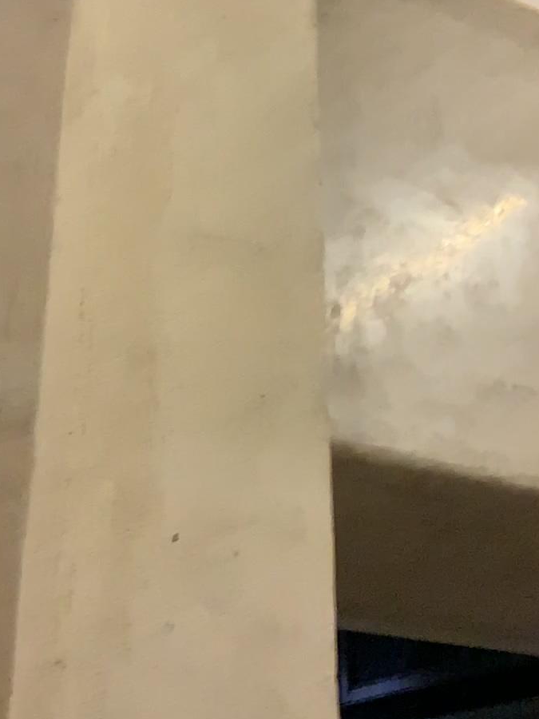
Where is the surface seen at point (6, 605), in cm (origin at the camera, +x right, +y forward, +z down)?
(-45, 224, 42)

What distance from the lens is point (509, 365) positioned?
310 cm

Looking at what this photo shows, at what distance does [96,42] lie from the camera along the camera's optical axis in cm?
254

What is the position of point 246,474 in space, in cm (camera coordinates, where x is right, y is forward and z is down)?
(-4, 238, 21)

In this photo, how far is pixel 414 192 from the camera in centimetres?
314

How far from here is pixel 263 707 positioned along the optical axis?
7.32 feet

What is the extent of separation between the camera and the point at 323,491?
8.16ft

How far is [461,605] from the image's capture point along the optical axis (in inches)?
133

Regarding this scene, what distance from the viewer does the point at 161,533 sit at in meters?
2.25

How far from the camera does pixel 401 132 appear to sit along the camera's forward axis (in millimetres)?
3200

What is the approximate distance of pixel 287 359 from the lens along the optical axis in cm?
252

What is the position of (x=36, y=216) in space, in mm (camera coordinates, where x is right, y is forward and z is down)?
(-469, 2551, -288)
